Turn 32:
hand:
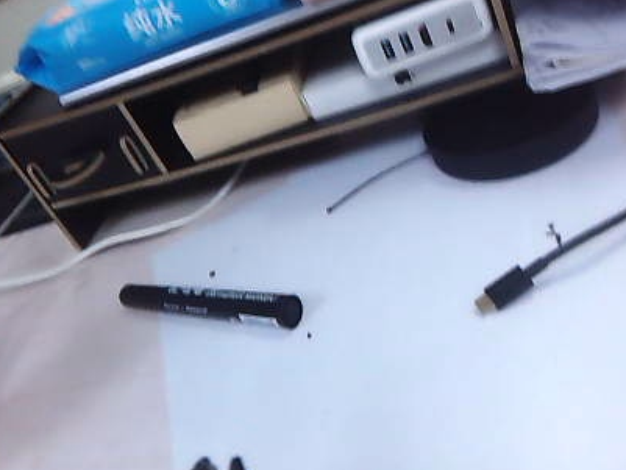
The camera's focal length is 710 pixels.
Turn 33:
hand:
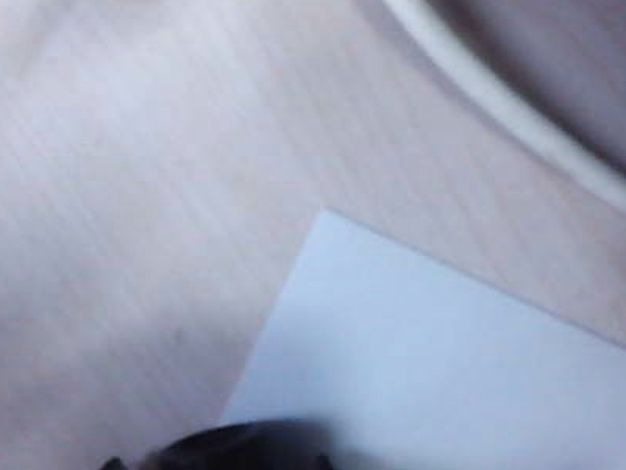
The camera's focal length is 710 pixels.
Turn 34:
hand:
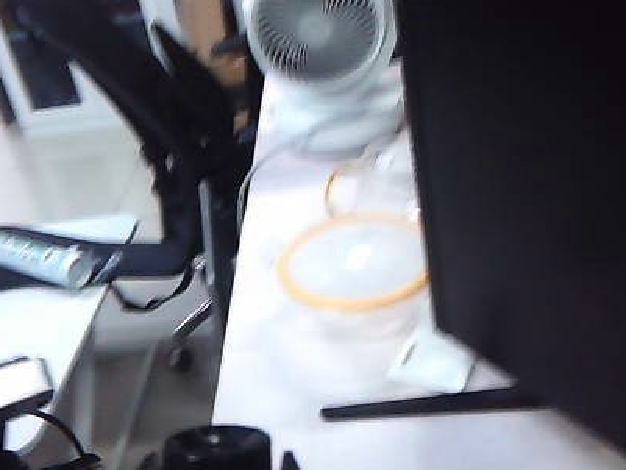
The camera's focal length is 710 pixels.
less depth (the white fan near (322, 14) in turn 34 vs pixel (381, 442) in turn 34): Pixel (381, 442) in turn 34
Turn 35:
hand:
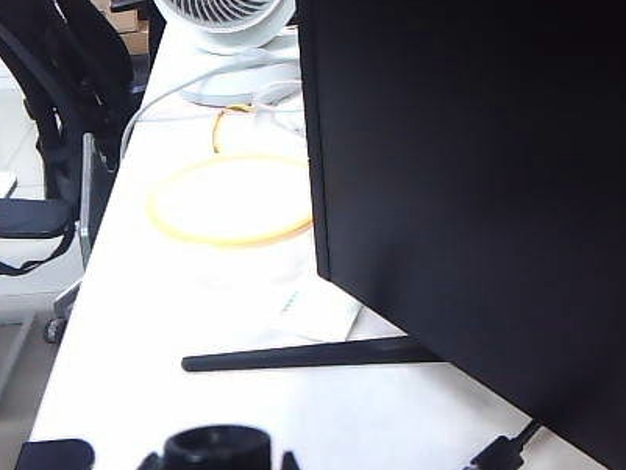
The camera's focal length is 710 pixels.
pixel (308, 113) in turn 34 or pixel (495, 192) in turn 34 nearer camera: Pixel (495, 192) in turn 34
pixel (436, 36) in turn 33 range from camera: 100 mm
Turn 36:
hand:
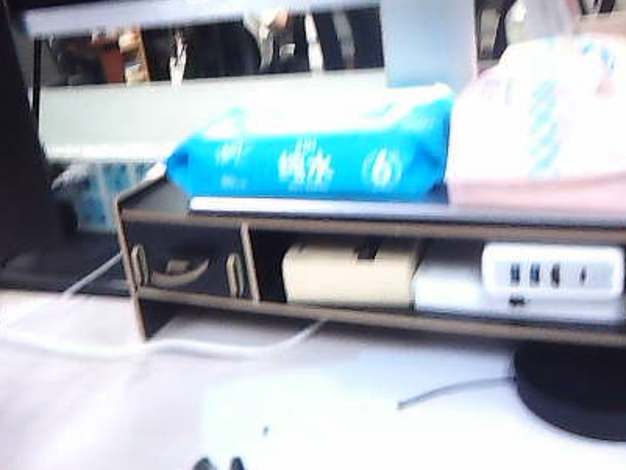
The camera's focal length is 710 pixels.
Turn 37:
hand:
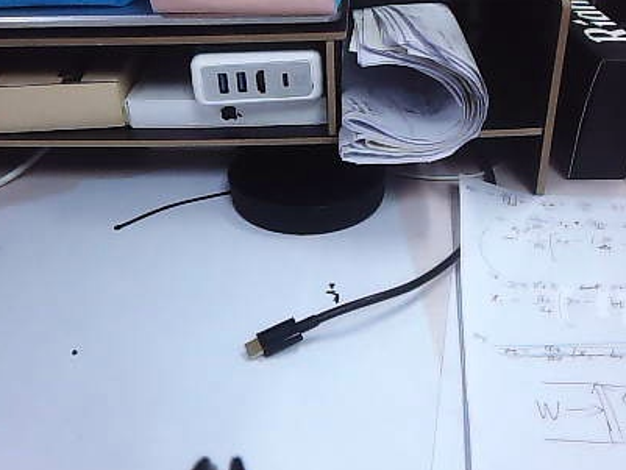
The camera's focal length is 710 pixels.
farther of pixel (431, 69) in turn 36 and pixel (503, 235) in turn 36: Pixel (431, 69) in turn 36
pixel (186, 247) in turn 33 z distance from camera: 105 mm
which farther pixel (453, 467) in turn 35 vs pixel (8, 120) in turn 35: Pixel (8, 120) in turn 35
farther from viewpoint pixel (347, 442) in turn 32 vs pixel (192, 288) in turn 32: Pixel (192, 288) in turn 32
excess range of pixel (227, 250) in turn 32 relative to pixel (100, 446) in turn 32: 97 mm
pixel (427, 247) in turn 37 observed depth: 398 mm
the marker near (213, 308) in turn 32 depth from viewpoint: 393 mm
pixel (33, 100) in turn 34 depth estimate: 3348 mm
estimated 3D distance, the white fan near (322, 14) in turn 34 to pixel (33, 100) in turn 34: 2726 mm
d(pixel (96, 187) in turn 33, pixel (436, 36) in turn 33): 54 mm
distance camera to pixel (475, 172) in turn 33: 107 mm
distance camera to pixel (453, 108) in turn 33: 107 mm
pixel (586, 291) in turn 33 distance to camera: 108 mm
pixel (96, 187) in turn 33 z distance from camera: 105 mm
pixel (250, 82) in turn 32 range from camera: 460 mm
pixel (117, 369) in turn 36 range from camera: 526 mm
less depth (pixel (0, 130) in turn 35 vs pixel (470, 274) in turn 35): Pixel (470, 274) in turn 35
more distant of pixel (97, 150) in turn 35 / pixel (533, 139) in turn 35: Pixel (97, 150) in turn 35
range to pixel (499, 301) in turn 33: 107 mm
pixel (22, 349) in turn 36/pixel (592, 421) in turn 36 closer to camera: Pixel (592, 421) in turn 36
